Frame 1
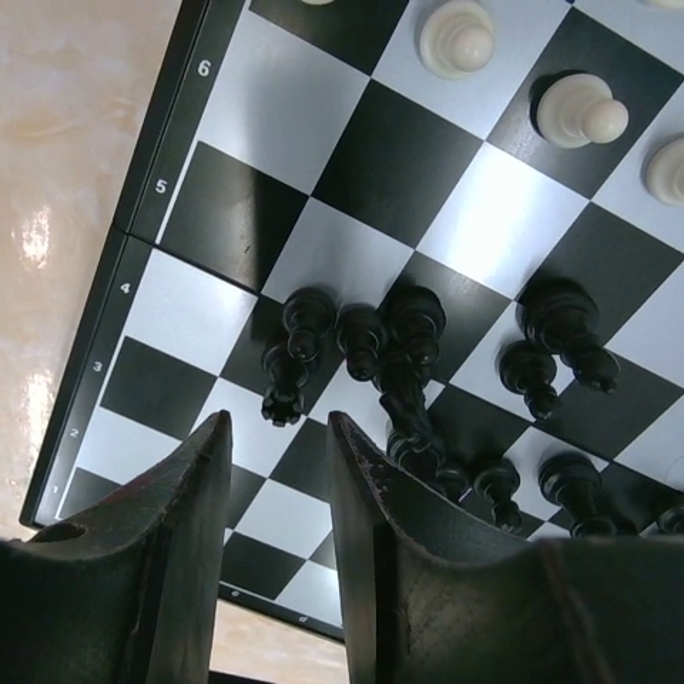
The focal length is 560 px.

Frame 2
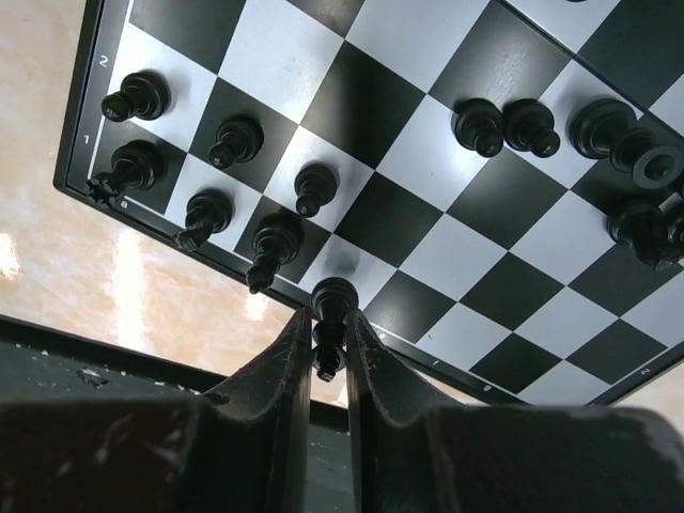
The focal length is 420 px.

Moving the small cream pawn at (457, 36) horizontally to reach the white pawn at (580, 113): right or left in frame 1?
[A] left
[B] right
[B] right
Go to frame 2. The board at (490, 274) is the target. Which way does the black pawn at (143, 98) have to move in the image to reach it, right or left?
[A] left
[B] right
[B] right
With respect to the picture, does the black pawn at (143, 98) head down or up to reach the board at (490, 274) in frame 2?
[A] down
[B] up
[A] down
